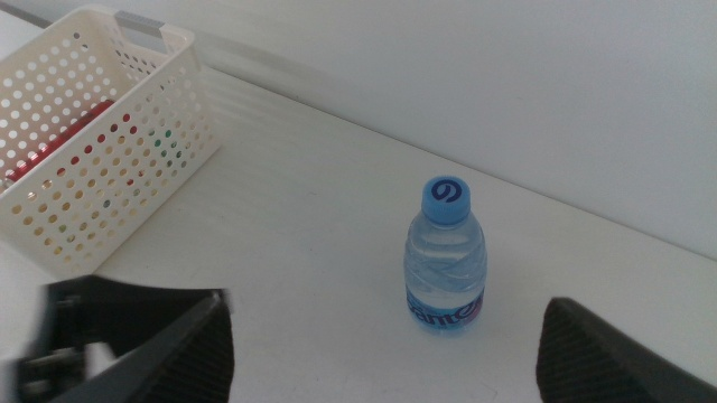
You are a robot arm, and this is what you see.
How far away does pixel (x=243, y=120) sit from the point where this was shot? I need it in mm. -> 641 millimeters.
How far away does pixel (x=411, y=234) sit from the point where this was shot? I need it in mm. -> 354 millimeters.
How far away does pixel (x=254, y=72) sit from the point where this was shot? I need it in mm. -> 665 millimeters.
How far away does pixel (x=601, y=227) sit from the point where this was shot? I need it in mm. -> 482 millimeters.
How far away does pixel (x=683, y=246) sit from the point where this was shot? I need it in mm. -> 467 millimeters.
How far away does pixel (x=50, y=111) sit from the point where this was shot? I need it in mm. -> 578 millimeters.
